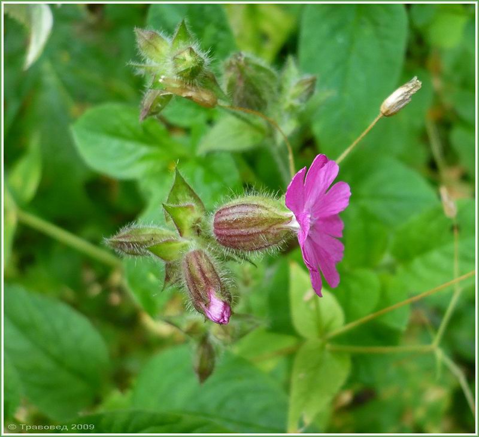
From the lens, the pink flower at 320,218 is about 12.5 centimetres away.
Tip to tip, the pink flower at 320,218 measures about 2.2 centimetres.
